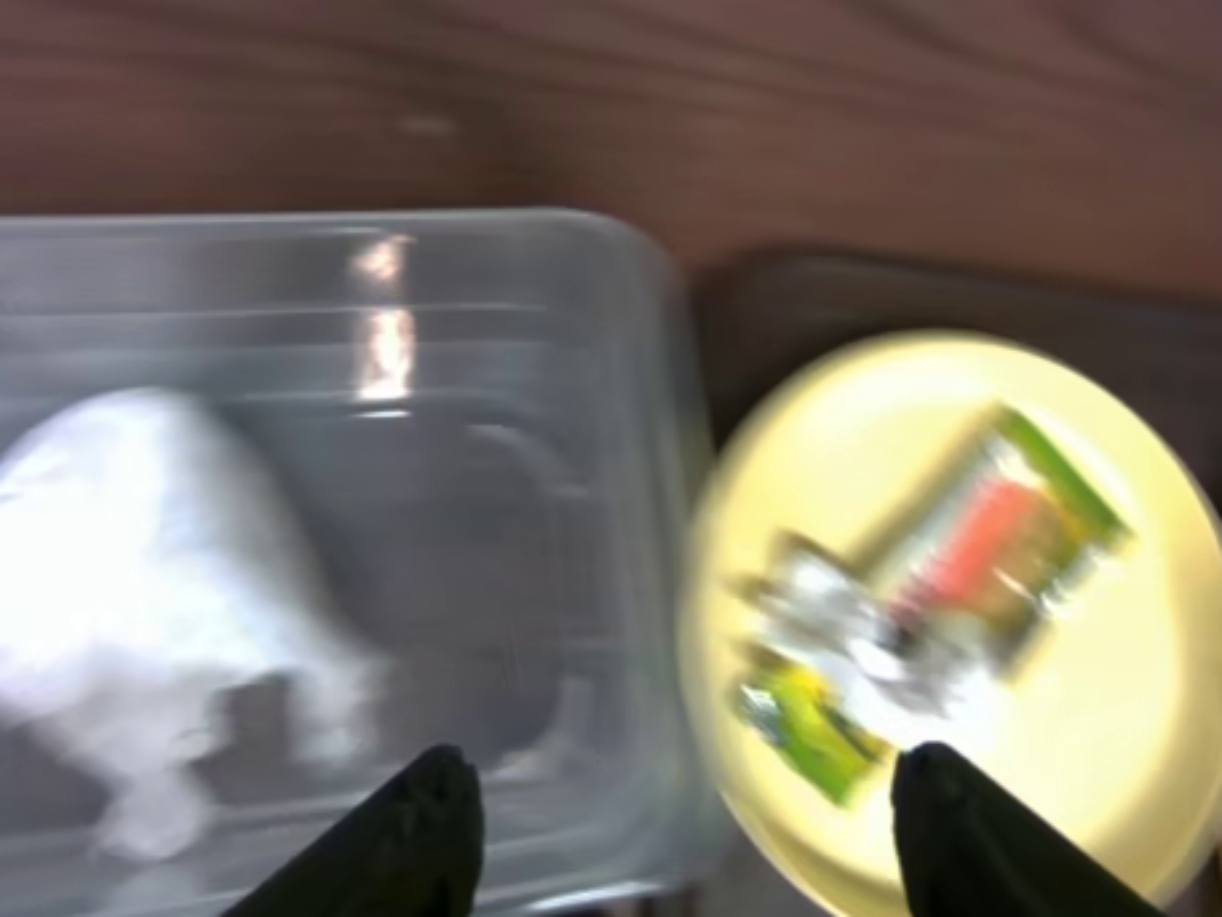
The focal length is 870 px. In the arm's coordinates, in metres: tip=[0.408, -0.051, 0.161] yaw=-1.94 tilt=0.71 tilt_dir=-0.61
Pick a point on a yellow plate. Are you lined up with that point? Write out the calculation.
Yellow plate: pixel (1111, 752)
Spot straight below the gripper: (558, 726)
Error right in the image ≈ 0.179 m
Error up in the image ≈ -0.008 m
Image right, in the arm's axes = (cos(yaw), sin(yaw)) = (cos(-1.94), sin(-1.94)) = (-0.361, -0.933)
Image up, in the arm's axes = (-sin(yaw), cos(yaw)) = (0.933, -0.361)
Move = error right × image right + error up × image up = 0.179 × (-0.361, -0.933) + (-0.008) × (0.933, -0.361) = (-0.072, -0.164) m
Target = tip + move = (0.408, -0.051) + (-0.072, -0.164) = (0.336, -0.215) m
Distance to move = √((-0.072)² + (-0.164)²) = 0.179 m
Lined up (within 0.02 m)? 0.179 ≥ 0.02, so no
